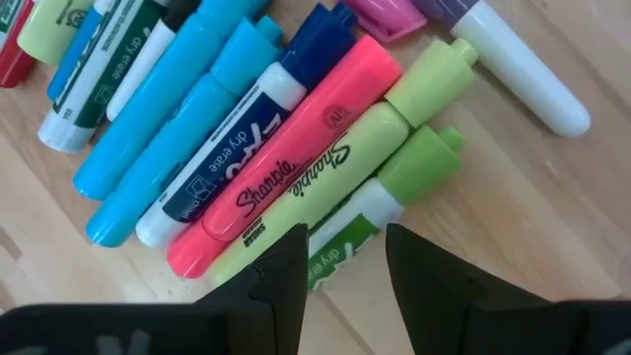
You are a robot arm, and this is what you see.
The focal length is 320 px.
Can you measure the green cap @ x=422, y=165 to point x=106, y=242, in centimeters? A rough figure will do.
14cm
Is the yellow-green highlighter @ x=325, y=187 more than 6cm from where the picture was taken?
yes
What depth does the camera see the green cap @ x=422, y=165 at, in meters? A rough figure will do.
0.10m
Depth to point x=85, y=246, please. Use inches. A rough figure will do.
7in
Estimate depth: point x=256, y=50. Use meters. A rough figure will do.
0.11m
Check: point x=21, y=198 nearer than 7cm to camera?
no
